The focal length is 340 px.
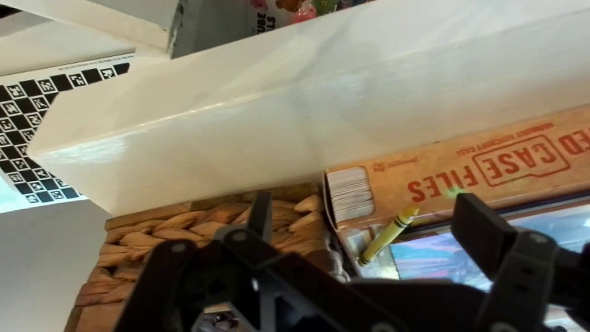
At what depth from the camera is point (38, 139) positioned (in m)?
0.228

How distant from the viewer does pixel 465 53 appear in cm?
18.6

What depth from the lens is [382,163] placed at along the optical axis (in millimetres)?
247

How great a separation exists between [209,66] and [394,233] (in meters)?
0.164

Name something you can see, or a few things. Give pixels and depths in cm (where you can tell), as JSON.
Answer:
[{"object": "book", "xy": [507, 162], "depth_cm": 21.9}, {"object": "woven basket", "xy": [156, 235]}, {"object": "yellow crayon", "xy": [387, 237], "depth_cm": 22.9}]

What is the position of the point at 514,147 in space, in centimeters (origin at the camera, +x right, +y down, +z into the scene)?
(14.3, -1.3, 22.3)

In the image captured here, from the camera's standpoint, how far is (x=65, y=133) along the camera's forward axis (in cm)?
22.5

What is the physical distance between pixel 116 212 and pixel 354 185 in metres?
0.199

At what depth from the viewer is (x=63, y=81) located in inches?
16.13

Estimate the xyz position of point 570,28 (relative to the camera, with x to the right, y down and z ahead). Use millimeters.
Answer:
(144, -73, 178)

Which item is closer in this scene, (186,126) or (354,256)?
(186,126)

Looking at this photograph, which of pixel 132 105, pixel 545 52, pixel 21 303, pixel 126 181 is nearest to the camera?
pixel 545 52

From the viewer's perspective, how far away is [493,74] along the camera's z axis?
0.198 m

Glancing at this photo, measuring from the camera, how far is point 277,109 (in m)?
0.207

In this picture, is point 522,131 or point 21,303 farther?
point 21,303

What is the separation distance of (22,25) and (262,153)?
13.40 inches

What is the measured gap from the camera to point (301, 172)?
25.9 centimetres

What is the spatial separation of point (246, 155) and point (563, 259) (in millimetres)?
182
